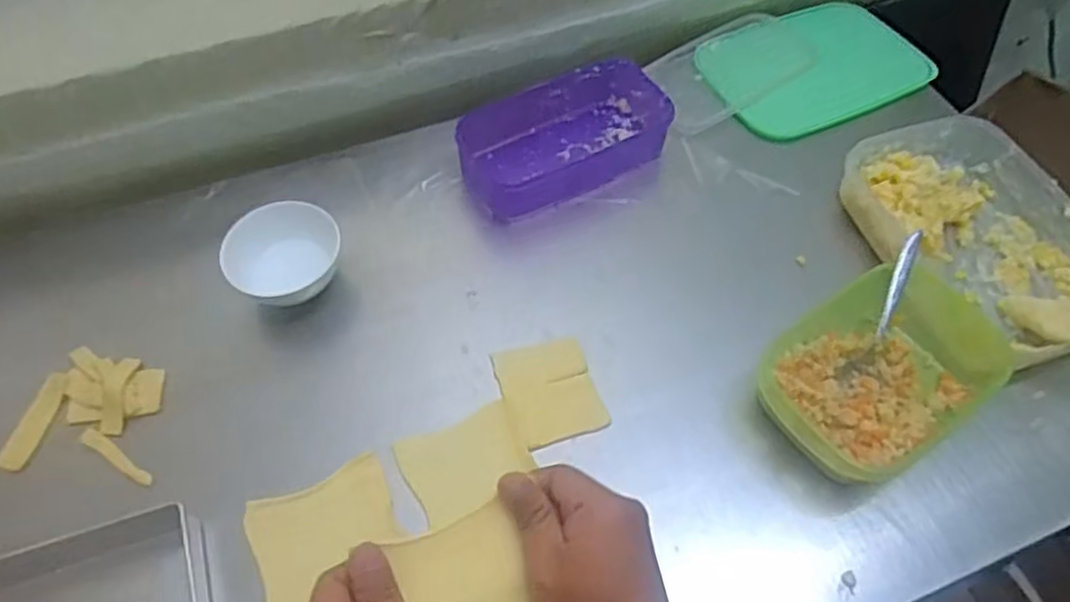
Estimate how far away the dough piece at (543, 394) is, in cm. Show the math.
Edge pixels: (536, 344), (566, 439)
Physical span ≈ 8.3 cm
Span in the image = √((566 − 536)² + (439 − 344)²) = 100 px
Focal length ≈ 720 px
Depth = focal length × physical span ÷ span in the image = 720 × 8.3 ÷ 100 = 59.8 cm
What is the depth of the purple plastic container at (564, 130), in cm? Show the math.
Edge pixels: (463, 177), (669, 97)
Physical span ≈ 22.7 cm
Span in the image = √((669 − 463)² + (177 − 97)²) = 221 px
Depth = focal length × physical span ÷ span in the image = 720 × 22.7 ÷ 221 = 74.0 cm
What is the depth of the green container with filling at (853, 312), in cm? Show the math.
Edge pixels: (793, 443), (966, 298)
Physical span ≈ 18.5 cm
Span in the image = √((966 − 793)² + (443 − 298)²) = 226 px
Depth = focal length × physical span ÷ span in the image = 720 × 18.5 ÷ 226 = 58.9 cm
